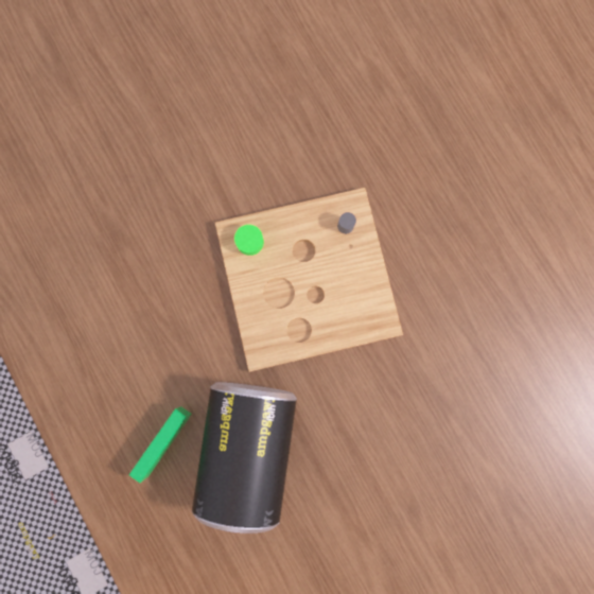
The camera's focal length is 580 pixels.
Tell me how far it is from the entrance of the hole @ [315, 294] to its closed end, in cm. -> 0.8 cm.
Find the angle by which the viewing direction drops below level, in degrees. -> 84 deg.
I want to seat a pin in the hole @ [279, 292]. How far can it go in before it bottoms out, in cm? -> 0.5 cm.
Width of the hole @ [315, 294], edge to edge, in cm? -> 1.7 cm.
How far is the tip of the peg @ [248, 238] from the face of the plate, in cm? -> 1.7 cm.
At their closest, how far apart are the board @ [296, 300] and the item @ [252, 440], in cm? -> 1.2 cm.
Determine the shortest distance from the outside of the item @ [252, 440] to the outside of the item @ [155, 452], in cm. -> 1.9 cm.
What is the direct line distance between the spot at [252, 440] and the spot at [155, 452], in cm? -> 9.8 cm.
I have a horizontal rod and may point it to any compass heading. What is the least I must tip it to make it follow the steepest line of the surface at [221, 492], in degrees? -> 19 deg.
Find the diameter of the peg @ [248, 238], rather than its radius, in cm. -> 2.5 cm.
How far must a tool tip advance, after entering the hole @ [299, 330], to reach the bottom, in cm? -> 0.6 cm.
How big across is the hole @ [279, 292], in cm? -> 2.9 cm.
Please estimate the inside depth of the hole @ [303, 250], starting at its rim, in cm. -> 0.9 cm.
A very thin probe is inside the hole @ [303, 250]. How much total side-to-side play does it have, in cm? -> 2.2 cm.
